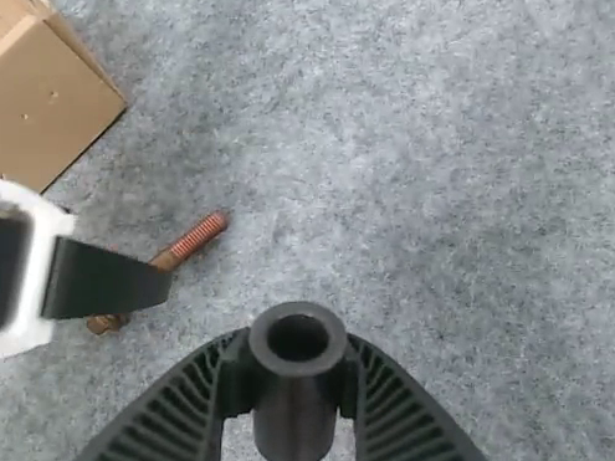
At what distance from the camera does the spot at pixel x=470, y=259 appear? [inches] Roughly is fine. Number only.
9
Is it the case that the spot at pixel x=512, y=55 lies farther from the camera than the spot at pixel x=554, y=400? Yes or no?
yes
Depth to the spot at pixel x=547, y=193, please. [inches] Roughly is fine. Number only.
9
